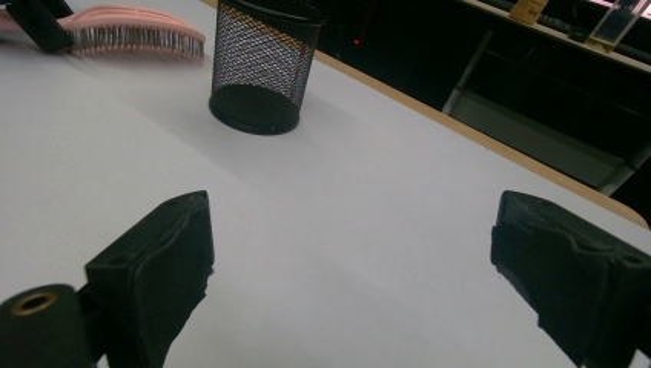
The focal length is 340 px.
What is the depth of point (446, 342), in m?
0.18
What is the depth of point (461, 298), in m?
0.21
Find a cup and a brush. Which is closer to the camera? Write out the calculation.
Cup: at (263, 65), depth ≈ 24.8 cm
Brush: at (132, 31), depth ≈ 32.1 cm
Compare the depths: 24.8 < 32.1
Closer: cup
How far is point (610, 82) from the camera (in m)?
1.37
